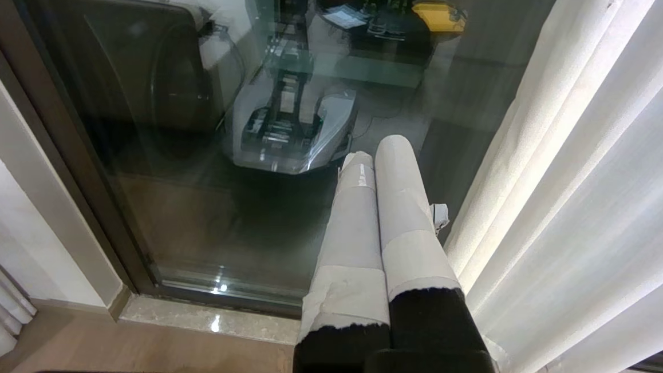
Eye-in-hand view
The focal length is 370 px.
* **the surface at (420,150)-to-pale stone threshold at (204,321) depth gap:** 0.47 meters.
* **the surface at (308,219)-to-surface at (148,239) depth gap:** 0.15 meters.
* **the surface at (138,322) camera distance:** 1.16 meters.
* **the surface at (23,274) depth from viewpoint:** 1.06 meters.
* **the surface at (133,262) range from camera:** 1.10 meters.
